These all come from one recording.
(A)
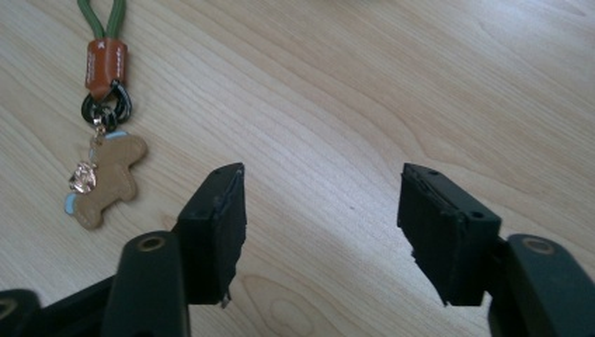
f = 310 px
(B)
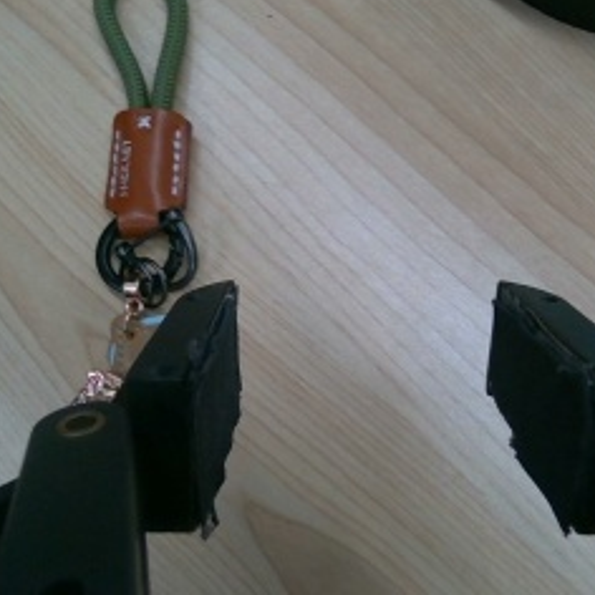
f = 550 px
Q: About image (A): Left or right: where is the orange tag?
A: left
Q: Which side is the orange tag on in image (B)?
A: left
